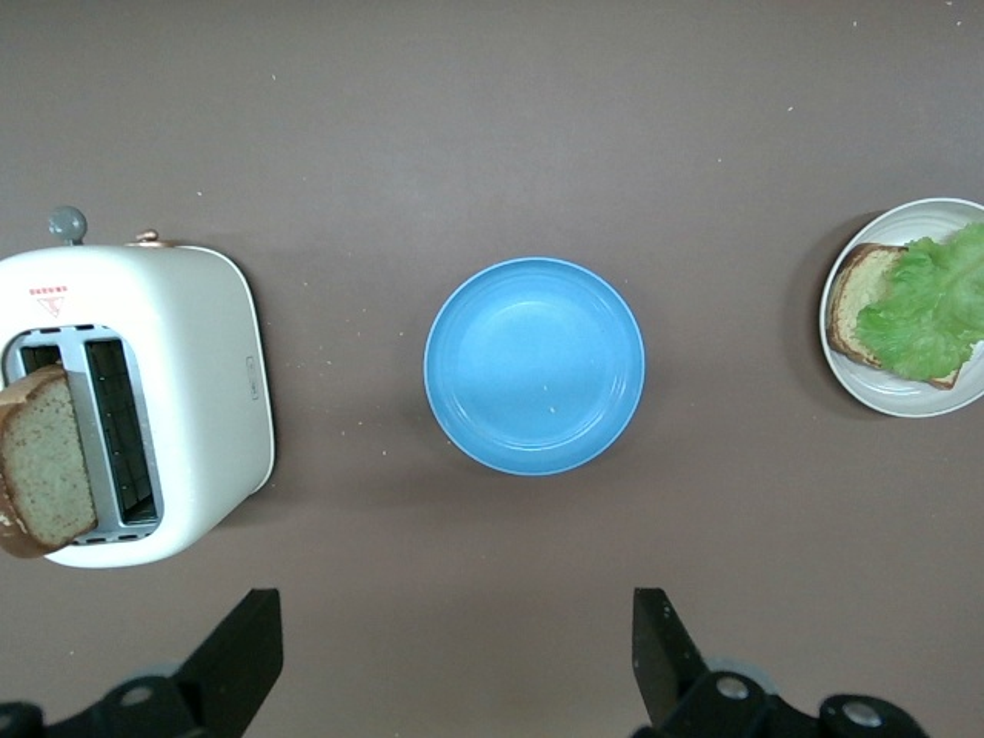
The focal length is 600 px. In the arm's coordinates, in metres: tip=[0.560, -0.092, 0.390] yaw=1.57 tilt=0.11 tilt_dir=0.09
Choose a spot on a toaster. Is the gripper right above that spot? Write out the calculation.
Toaster: pixel (148, 323)
Going straight down, the gripper lands at: (481, 358)
Error right in the picture ≈ -0.214 m
Error up in the picture ≈ 0.053 m
Picture right, in the arm's axes = (cos(yaw), sin(yaw)) = (cos(1.57), sin(1.57)) = (0.001, 1.000)
Picture up, in the arm's axes = (-sin(yaw), cos(yaw)) = (-1.000, 0.001)
Move = error right * picture right + error up * picture up = -0.214 * (0.001, 1.000) + 0.053 * (-1.000, 0.001) = (-0.053, -0.214) m
Target = tip + move = (0.560, -0.092) + (-0.053, -0.214) = (0.507, -0.306) m
Length of the move = sqrt((-0.053)^2 + (-0.214)^2) = 0.220 m
Lined up (within 0.02 m)? 0.220 >= 0.02, so no
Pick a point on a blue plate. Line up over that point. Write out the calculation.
Blue plate: pixel (534, 357)
Going straight down, the gripper lands at: (481, 358)
Error right in the picture ≈ 0.049 m
Error up in the picture ≈ -0.001 m
Picture right, in the arm's axes = (cos(yaw), sin(yaw)) = (cos(1.57), sin(1.57)) = (0.001, 1.000)
Picture up, in the arm's axes = (-sin(yaw), cos(yaw)) = (-1.000, 0.001)
Move = error right * picture right + error up * picture up = 0.049 * (0.001, 1.000) + (-0.001) * (-1.000, 0.001) = (0.001, 0.049) m
Target = tip + move = (0.560, -0.092) + (0.001, 0.049) = (0.561, -0.043) m
Length of the move = sqrt(0.001^2 + 0.049^2) = 0.049 m
Lined up already (within 0.02 m)? 0.049 >= 0.02, so no
